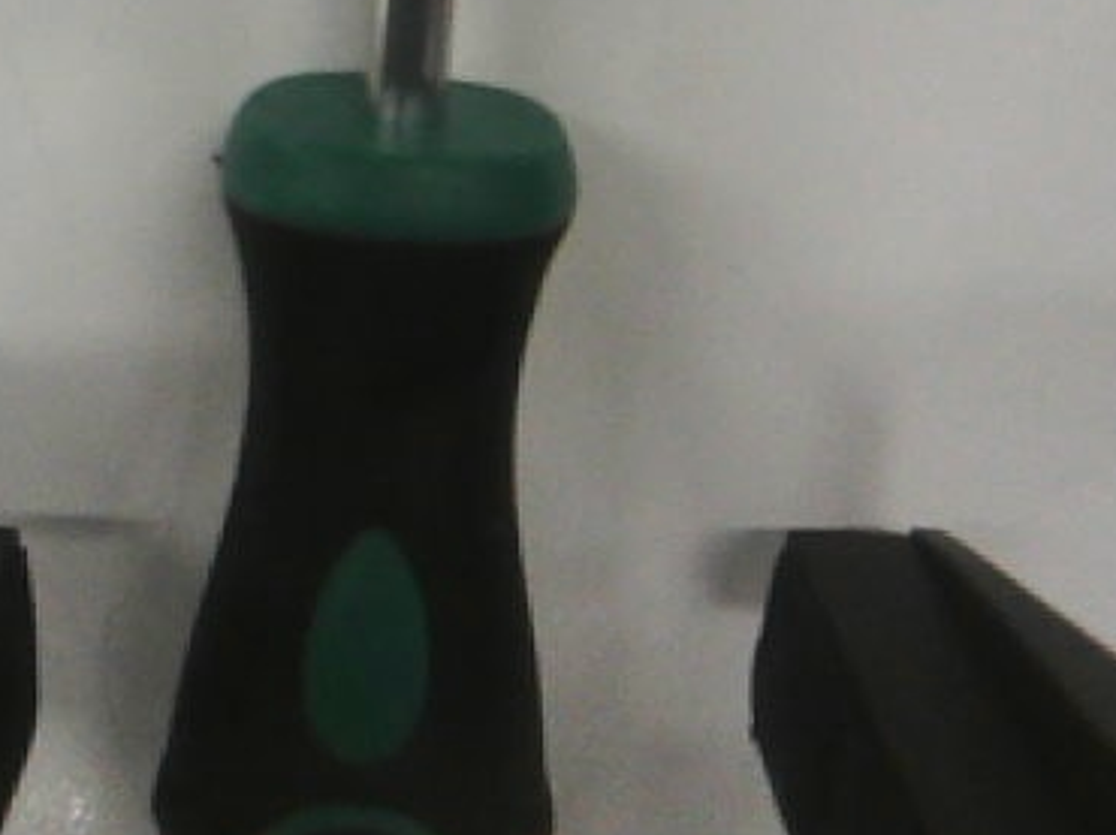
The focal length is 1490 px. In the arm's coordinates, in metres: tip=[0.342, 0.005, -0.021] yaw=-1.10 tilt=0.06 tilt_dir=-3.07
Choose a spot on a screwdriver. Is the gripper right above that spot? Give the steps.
Screwdriver: pixel (348, 800)
Spot straight below the gripper: (416, 614)
Offset right in the image: about -0.005 m
Offset up in the image: about -0.009 m
Image right, in the arm's axes = (cos(yaw), sin(yaw)) = (cos(-1.10), sin(-1.10)) = (0.454, -0.891)
Image up, in the arm's axes = (-sin(yaw), cos(yaw)) = (0.891, 0.454)
Move = offset right * image right + offset up * image up = -0.005 * (0.454, -0.891) + (-0.009) * (0.891, 0.454) = (-0.010, 0.000) m
Target = tip + move = (0.342, 0.005) + (-0.010, 0.000) = (0.332, 0.005) m
Length of the move = sqrt((-0.010)^2 + 0.000^2) = 0.010 m
Lined up (within 0.02 m)? 0.010 < 0.02, so yes
